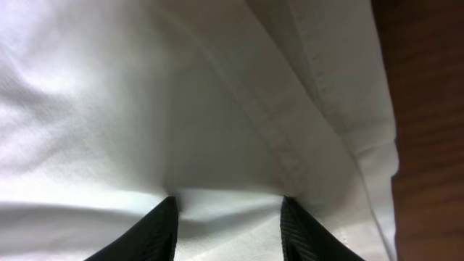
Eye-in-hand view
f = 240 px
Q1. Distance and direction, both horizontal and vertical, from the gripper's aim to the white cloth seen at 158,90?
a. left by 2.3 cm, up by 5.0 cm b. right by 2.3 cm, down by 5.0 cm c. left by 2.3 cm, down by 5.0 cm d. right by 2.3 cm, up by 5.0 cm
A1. a

